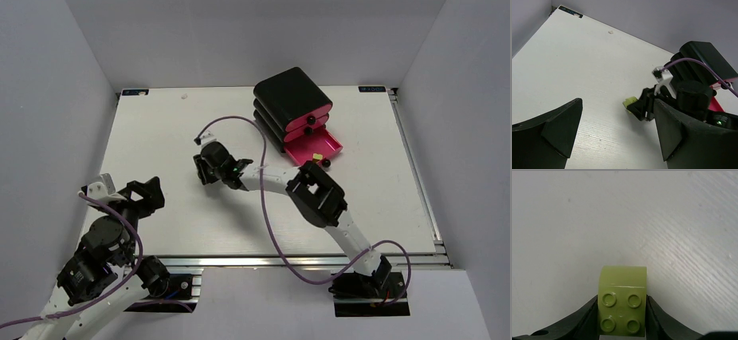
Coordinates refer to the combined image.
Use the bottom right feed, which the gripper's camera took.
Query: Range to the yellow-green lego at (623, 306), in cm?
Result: about 12 cm
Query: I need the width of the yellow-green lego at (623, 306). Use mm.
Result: about 31 mm
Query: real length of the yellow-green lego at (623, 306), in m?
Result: about 0.05 m
